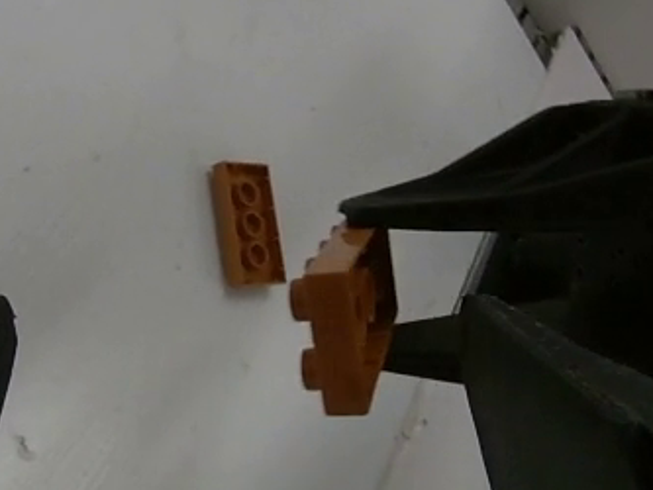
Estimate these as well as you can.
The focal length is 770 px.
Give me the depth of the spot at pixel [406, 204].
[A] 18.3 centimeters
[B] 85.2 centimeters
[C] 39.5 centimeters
A
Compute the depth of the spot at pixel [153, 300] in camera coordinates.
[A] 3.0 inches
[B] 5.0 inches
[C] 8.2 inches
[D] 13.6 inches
D
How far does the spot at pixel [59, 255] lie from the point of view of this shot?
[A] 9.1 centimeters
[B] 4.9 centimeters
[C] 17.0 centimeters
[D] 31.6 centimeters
D
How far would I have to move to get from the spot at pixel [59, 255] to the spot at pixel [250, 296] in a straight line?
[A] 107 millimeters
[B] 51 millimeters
A
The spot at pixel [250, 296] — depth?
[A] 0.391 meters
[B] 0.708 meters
A
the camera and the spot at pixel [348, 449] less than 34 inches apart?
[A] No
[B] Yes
B
